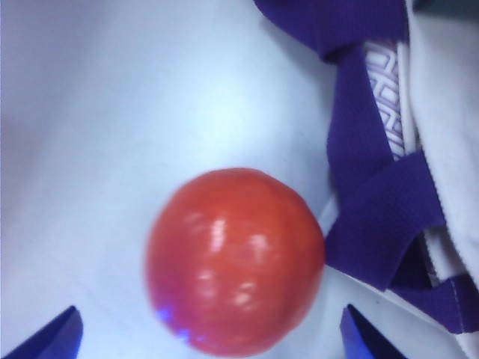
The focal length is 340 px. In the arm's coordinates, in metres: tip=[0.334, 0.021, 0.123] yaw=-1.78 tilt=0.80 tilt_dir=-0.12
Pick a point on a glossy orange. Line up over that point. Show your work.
Glossy orange: at (235, 253)
Where the gripper would land: (225, 301)
Gap right in the image ≈ 0.004 m
Gap up in the image ≈ 0.016 m
Image right, in the arm's axes = (cos(yaw), sin(yaw)) = (cos(-1.78), sin(-1.78)) = (-0.208, -0.978)
Image up, in the arm's axes = (-sin(yaw), cos(yaw)) = (0.978, -0.208)
Move = gap right × image right + gap up × image up = 0.004 × (-0.208, -0.978) + 0.016 × (0.978, -0.208) = (0.015, -0.007) m
New position = tip + move = (0.334, 0.021) + (0.015, -0.007) = (0.349, 0.014) m
Length of the move = √(0.015² + (-0.007)²) = 0.017 m
Lined up to begin with (within 0.02 m)? 0.017 < 0.02, so yes
